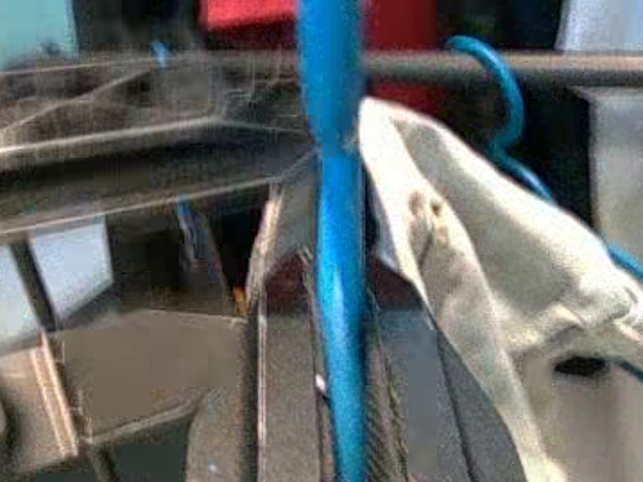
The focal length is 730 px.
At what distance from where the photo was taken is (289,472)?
7.0 cm

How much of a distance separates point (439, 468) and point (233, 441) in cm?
2.0

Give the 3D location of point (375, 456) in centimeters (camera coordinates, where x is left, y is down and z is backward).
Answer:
(-0.5, 2.1, -7.5)

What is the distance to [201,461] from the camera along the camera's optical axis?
0.235 feet

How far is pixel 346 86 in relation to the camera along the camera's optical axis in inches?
2.70

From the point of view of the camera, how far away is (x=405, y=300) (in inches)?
3.30

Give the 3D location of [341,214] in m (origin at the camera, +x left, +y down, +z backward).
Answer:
(-0.002, -0.003, -0.076)

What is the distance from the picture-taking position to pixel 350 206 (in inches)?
3.00

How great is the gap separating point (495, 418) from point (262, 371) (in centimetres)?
2.4

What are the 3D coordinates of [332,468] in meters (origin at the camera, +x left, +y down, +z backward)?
(-0.001, 0.022, -0.073)

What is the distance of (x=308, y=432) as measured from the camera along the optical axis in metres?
0.073

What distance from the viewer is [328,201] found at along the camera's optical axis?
0.076 metres

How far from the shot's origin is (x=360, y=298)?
8.2cm

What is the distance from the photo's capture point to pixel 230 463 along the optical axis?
2.80 inches
